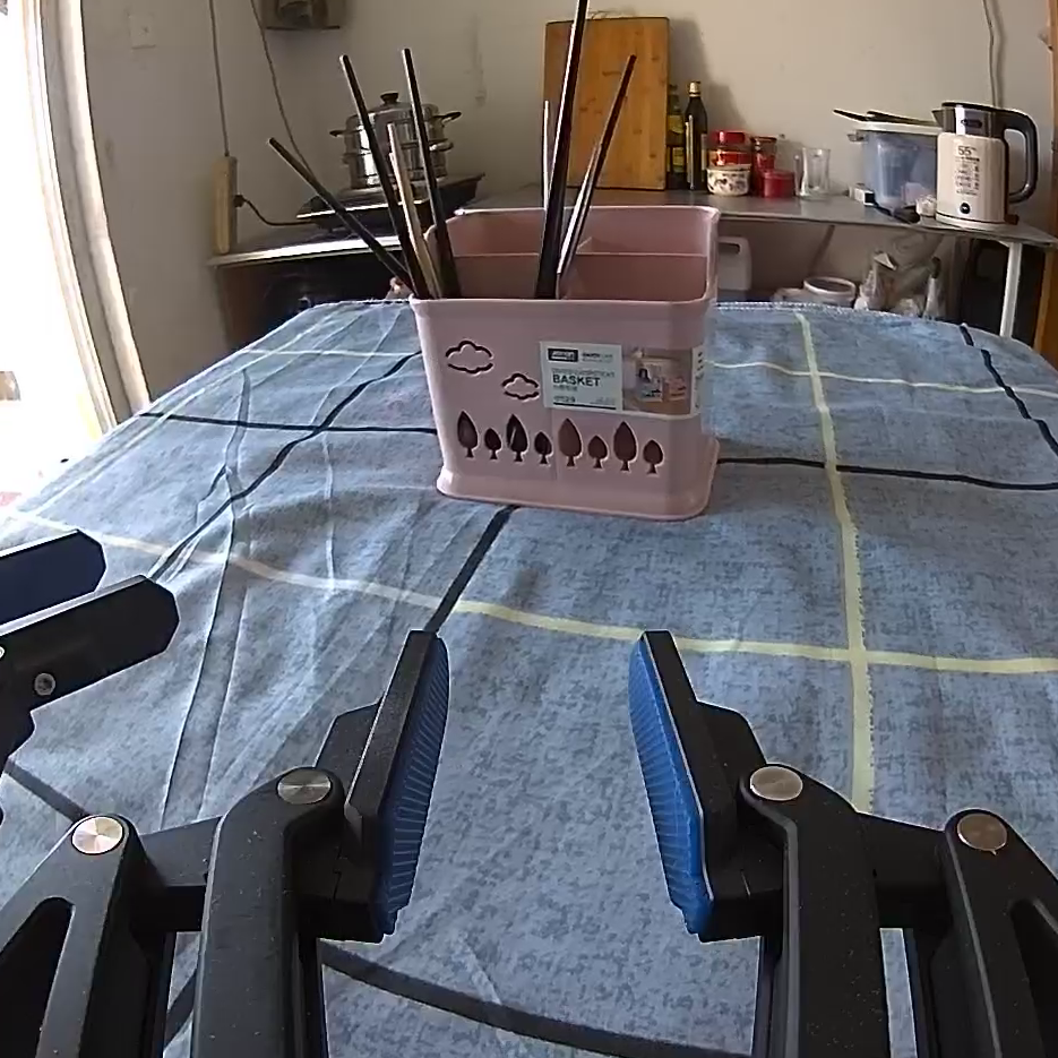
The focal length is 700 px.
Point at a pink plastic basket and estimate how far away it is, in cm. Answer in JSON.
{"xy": [578, 400], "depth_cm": 33.3}
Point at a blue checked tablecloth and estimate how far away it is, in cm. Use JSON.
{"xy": [991, 581], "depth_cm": 26.3}
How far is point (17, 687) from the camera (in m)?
0.106
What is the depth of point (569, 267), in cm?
34.0
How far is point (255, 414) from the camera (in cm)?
50.6
